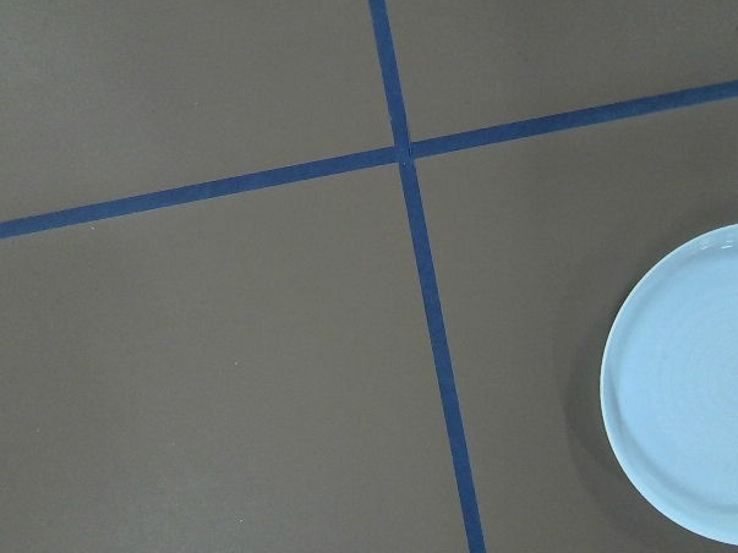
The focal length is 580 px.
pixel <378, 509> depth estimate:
36 centimeters.
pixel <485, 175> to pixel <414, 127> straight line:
5 centimeters.
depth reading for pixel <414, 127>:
35 centimeters.
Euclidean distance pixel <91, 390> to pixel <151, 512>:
9 centimeters.
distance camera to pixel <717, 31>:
34 centimeters.
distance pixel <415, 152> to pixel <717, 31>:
19 centimeters.
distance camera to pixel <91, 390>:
37 centimeters.
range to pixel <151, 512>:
37 centimeters.
